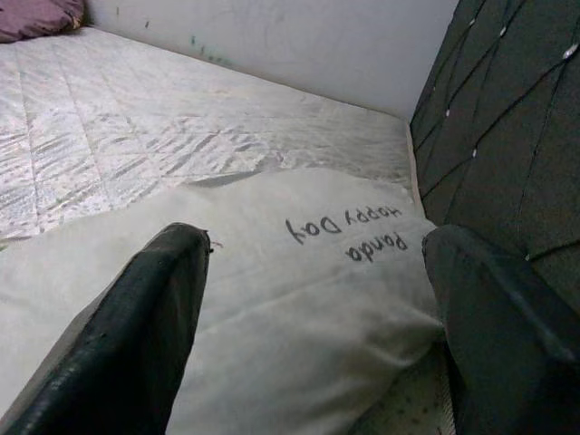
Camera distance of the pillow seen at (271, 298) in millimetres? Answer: around 282 mm
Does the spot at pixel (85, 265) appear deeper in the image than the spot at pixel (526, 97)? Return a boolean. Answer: false
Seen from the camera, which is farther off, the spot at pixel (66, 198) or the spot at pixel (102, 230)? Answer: the spot at pixel (66, 198)
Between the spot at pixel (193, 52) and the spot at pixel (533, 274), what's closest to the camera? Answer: the spot at pixel (533, 274)
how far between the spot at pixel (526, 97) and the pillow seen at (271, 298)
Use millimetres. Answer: around 426 mm
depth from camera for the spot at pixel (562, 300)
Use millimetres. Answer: around 65 mm
